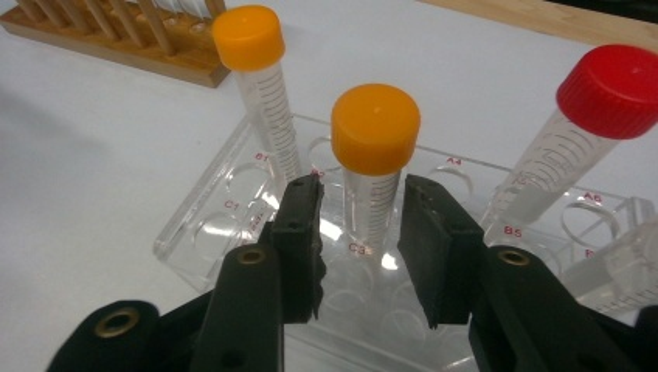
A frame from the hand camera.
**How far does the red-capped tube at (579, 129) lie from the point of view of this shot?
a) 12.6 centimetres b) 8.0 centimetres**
b) 8.0 centimetres

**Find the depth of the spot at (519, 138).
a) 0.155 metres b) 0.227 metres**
b) 0.227 metres

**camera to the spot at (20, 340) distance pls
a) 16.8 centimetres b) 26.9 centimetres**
a) 16.8 centimetres

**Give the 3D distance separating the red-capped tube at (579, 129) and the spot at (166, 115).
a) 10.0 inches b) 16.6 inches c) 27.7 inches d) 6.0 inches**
a) 10.0 inches

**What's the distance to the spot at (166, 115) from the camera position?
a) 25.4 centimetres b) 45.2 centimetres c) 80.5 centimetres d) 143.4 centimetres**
a) 25.4 centimetres

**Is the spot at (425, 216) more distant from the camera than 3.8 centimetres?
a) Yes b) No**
a) Yes

